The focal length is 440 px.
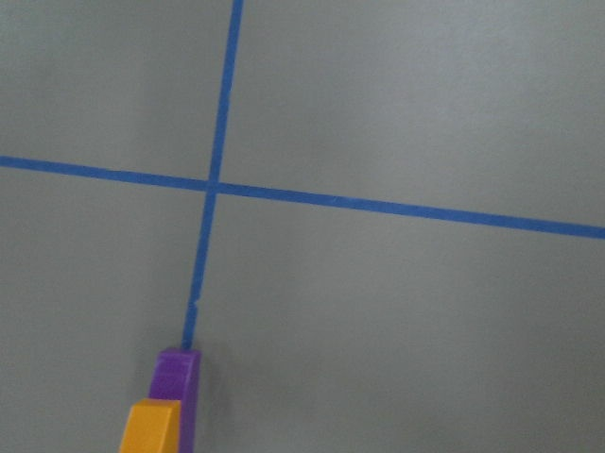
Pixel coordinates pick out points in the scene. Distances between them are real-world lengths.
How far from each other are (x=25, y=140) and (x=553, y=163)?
0.465 meters

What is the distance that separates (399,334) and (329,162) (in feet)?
0.511

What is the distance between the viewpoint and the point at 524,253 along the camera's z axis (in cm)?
35.8

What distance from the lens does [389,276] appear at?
0.365 meters

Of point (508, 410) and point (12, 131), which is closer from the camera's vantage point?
point (508, 410)

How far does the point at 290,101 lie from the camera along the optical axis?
1.248ft

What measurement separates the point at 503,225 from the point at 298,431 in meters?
0.240

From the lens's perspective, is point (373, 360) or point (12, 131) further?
point (12, 131)

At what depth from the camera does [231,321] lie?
37.2cm

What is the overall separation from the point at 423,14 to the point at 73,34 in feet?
1.036

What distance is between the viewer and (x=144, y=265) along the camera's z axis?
382 mm

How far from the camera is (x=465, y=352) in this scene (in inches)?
13.97

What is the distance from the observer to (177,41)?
39.1 centimetres

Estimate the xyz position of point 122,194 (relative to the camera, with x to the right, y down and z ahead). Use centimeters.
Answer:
(-16.1, -2.7, 39.0)

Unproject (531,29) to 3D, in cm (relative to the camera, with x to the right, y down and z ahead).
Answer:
(19.5, -16.7, 37.1)

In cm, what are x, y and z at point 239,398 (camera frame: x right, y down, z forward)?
(-5.3, 14.6, 36.5)

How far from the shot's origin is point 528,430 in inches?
13.65

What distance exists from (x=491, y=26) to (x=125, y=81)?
0.324 meters

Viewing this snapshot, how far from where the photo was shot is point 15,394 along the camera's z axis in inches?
14.95

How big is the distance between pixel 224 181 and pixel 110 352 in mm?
178

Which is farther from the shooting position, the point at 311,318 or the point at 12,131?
the point at 12,131
